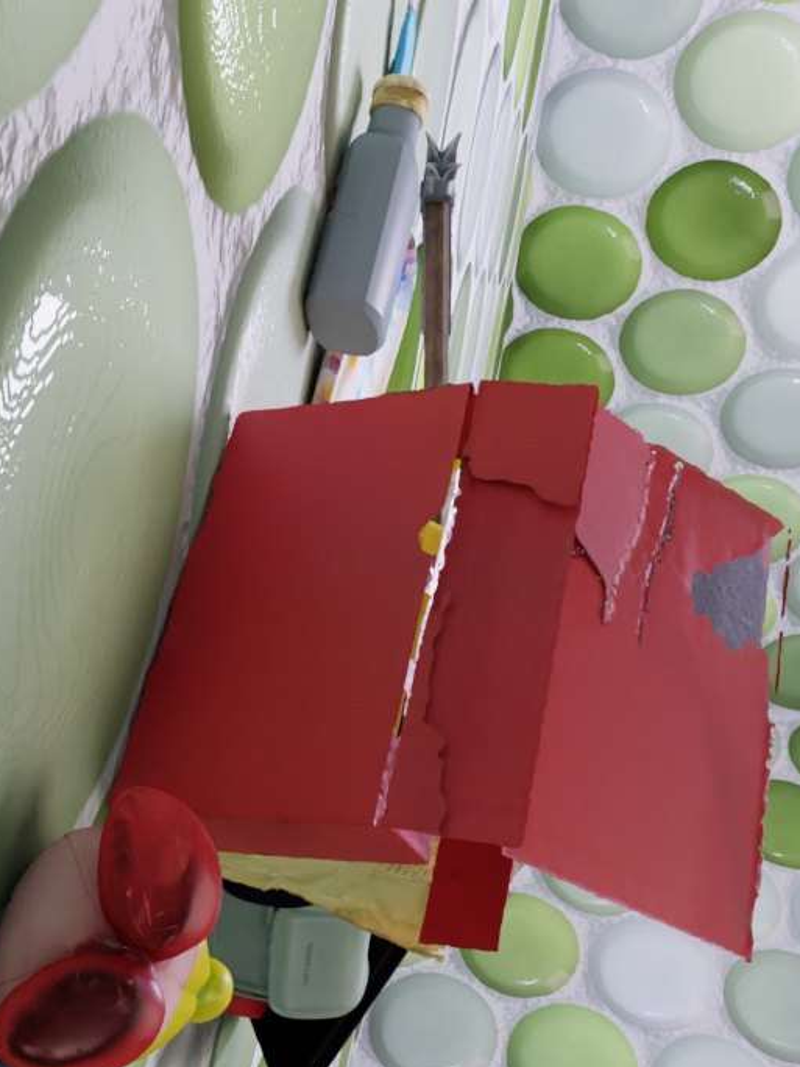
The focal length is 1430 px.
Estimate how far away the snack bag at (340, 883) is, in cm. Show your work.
Opposite edges: (434, 521), (434, 959)
Actual span: about 22.9 cm
Span in pixels = 959 - 521 = 438 px
Distance = focal length * actual span / span in pixels = 1430 * 22.9 / 438 = 74.8 cm
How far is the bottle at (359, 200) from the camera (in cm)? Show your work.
Opposite edges: (408, 76), (336, 353)
Actual span: about 16.7 cm
Span in pixels = sqrt((408 - 336)^2 + (353 - 76)^2) = 286 px
Distance = focal length * actual span / span in pixels = 1430 * 16.7 / 286 = 83.5 cm
